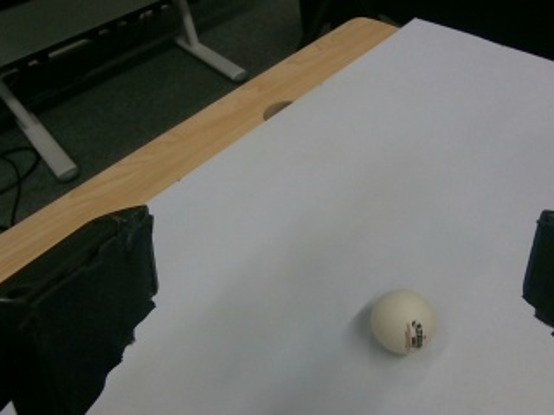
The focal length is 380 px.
Query: Give your best guess for how wide the ball is. Use inches.
Result: 1.4 in.
